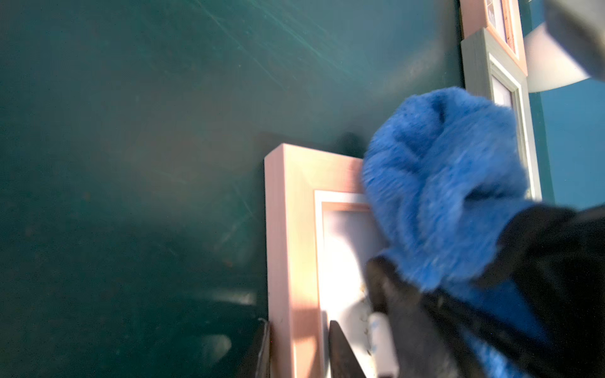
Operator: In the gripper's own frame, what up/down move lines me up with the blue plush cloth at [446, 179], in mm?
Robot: up by 57 mm
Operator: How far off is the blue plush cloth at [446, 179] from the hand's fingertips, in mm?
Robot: 80 mm
